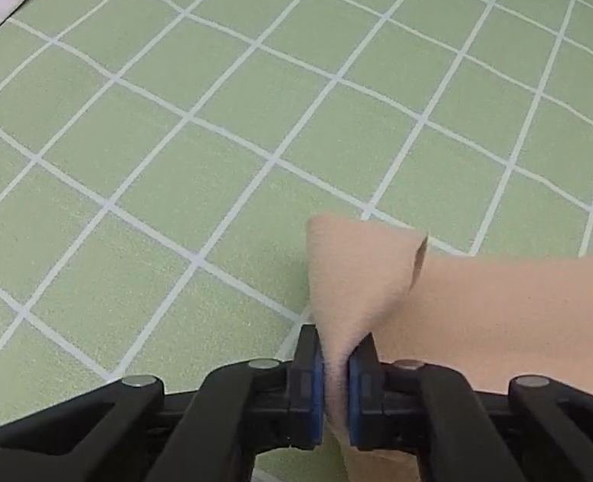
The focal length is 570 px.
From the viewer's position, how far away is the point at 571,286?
0.562ft

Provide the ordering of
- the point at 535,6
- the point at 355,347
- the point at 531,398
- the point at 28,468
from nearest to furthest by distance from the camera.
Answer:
1. the point at 28,468
2. the point at 531,398
3. the point at 355,347
4. the point at 535,6

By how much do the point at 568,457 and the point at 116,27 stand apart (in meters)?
0.234

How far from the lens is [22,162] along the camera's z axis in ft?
0.643

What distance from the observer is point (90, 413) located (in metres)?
0.086

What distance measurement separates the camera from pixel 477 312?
0.554 feet

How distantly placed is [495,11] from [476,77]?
5.2 centimetres

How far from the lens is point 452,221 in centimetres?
19.5

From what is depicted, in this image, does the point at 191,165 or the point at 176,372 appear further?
the point at 191,165

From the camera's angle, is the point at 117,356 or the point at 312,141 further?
the point at 312,141

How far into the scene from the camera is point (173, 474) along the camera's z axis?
6.9 centimetres

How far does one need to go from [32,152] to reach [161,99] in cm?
5.4

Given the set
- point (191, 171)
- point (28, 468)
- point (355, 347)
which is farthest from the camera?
point (191, 171)

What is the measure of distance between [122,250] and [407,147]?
10.9 centimetres

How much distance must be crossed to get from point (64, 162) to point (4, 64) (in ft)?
0.217

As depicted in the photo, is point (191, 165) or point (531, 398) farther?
point (191, 165)

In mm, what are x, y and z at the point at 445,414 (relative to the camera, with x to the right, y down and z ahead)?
(23, 28, 86)

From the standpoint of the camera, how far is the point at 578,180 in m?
0.207

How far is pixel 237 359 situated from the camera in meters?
0.169

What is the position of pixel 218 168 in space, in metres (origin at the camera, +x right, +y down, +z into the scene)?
(-0.028, -0.025, 0.200)

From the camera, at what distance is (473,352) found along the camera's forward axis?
166 millimetres

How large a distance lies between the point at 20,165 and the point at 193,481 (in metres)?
0.166

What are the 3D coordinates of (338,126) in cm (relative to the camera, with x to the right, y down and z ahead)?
(1.5, -4.3, 21.1)
